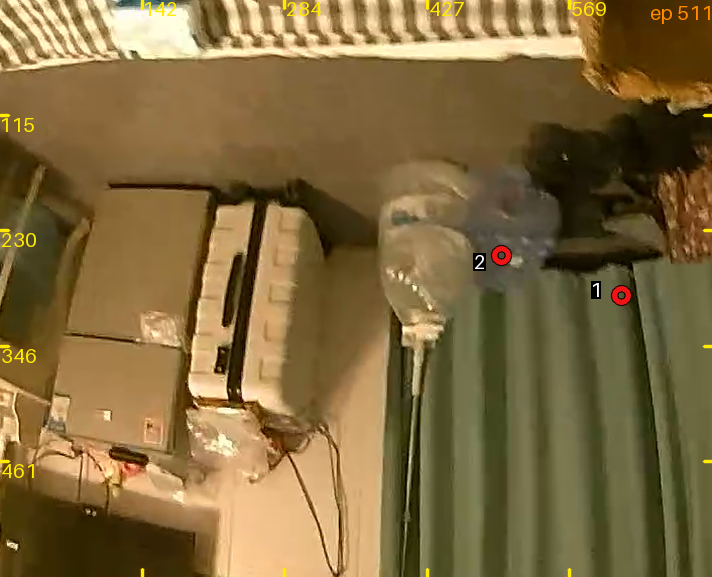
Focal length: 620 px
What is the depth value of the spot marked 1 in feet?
6 ft
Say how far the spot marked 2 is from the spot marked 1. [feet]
2 ft
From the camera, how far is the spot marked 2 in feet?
5 ft
